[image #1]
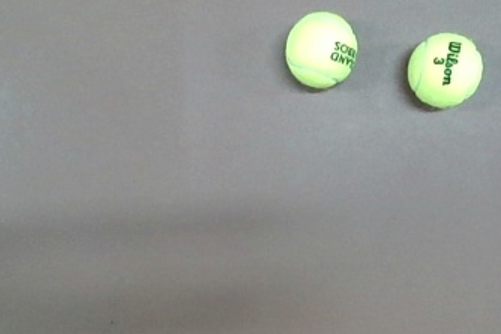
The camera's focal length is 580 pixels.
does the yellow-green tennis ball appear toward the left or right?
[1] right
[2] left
1
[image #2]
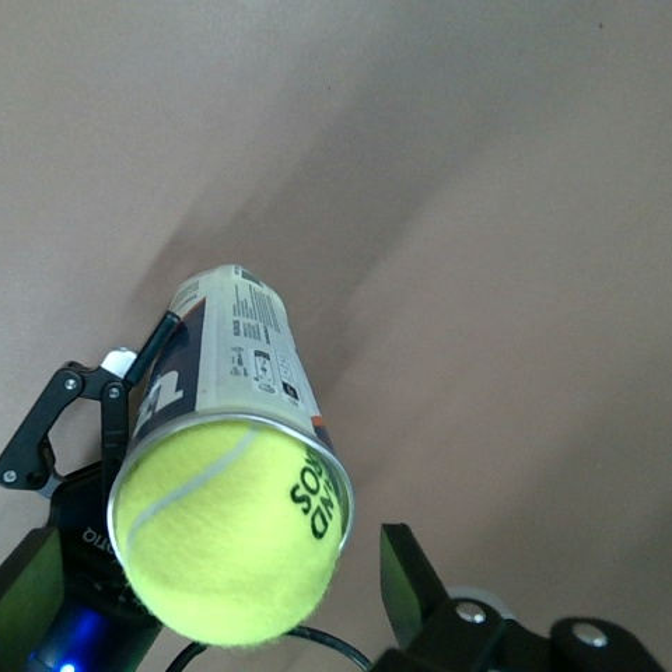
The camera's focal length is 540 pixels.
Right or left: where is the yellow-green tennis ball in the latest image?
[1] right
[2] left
2
